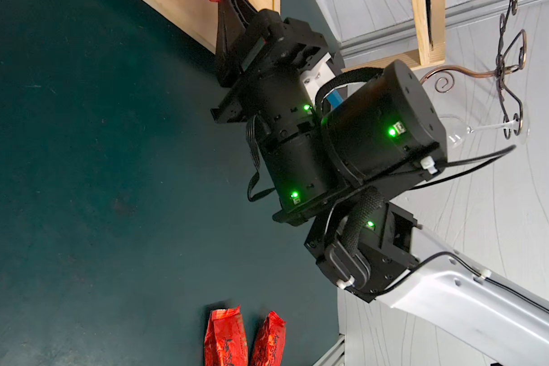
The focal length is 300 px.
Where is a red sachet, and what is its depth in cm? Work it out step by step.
Pixel: (226, 350)
Endpoints: (204, 359), (247, 359)
Size in the image = 247 - 204 = 43 px
True size ≈ 5.1 cm
Depth = focal length · true size / size in the image = 300 · 5.1 / 43 = 35.6 cm
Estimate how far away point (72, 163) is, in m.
0.216
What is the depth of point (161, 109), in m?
0.284
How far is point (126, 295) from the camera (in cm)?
25.3
